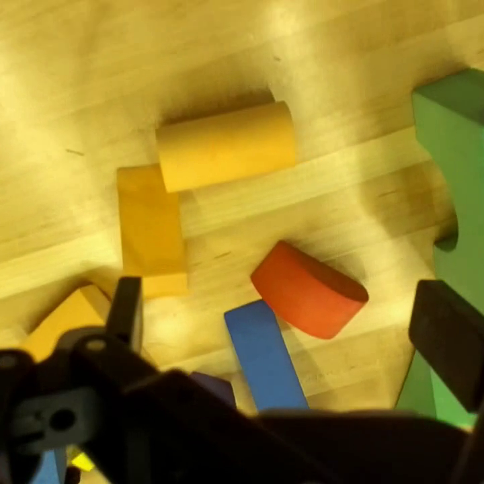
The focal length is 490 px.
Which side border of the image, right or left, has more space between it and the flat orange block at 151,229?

Right.

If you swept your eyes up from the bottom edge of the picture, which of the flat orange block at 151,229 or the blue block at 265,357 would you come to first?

The blue block.

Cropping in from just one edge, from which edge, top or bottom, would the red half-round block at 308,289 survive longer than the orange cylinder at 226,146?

Top.

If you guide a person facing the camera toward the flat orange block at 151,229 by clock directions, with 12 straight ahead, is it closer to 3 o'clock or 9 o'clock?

3 o'clock.

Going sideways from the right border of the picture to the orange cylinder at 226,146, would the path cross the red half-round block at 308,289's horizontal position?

Yes.

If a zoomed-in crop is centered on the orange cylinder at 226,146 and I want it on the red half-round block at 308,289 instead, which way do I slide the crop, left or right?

Right.

